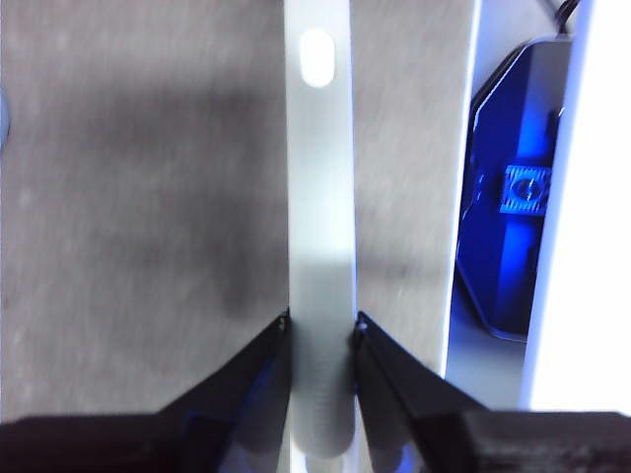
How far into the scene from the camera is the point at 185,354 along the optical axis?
9.73 inches

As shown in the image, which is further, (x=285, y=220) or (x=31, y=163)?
(x=31, y=163)

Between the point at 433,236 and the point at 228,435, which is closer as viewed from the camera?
the point at 228,435

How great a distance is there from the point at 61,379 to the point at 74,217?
0.316 ft

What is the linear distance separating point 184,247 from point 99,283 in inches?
2.26

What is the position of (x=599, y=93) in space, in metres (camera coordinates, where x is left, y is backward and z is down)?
(-0.127, -0.207, -0.066)

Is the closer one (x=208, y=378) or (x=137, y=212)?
(x=208, y=378)

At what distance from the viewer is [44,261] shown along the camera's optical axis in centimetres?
26.3

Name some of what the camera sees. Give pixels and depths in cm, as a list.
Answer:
- handle (320,197): 11.6 cm

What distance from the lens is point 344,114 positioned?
11.6 centimetres

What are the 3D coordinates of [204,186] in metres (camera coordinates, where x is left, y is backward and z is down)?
(0.064, -0.240, -0.027)

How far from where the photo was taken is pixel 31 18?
0.256m

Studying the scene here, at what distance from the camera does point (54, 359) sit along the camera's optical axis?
0.869 ft

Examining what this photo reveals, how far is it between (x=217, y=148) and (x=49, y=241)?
117 mm

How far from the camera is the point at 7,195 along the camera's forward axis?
267 mm

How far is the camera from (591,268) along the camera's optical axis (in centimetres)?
21.3

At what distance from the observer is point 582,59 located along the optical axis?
0.686ft

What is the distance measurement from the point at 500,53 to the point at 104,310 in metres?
0.909
